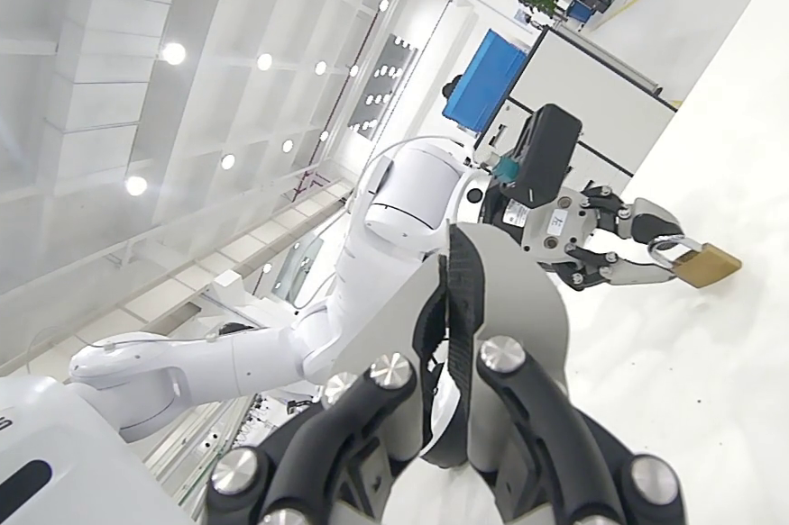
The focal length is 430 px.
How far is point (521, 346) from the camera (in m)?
0.088
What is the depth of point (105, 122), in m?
3.574
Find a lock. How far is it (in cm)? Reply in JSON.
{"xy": [701, 265], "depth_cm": 34.3}
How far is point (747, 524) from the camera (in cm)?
22.7
